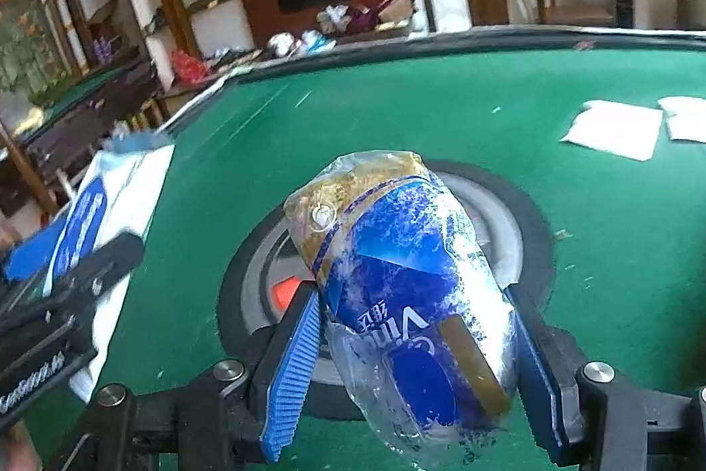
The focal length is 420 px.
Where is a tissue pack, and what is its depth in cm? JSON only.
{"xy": [410, 292], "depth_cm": 10.1}
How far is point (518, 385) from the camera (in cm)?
9.4
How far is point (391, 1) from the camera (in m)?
2.271
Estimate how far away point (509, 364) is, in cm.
9.4
